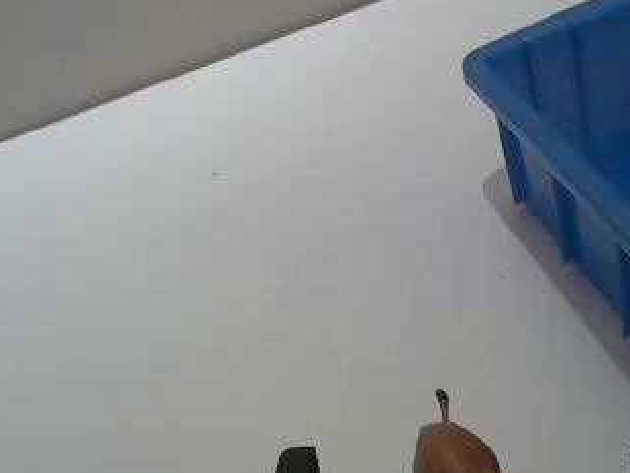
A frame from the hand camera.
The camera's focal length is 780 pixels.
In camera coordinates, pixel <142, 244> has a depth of 397 mm.
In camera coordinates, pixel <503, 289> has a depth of 300 mm.
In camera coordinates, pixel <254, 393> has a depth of 302 mm.
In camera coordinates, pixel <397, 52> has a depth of 469 mm.
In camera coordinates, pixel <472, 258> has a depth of 318 mm.
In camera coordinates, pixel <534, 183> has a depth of 310 mm.
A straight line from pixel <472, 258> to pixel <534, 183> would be 41 mm long.
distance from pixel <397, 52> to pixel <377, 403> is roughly 257 mm
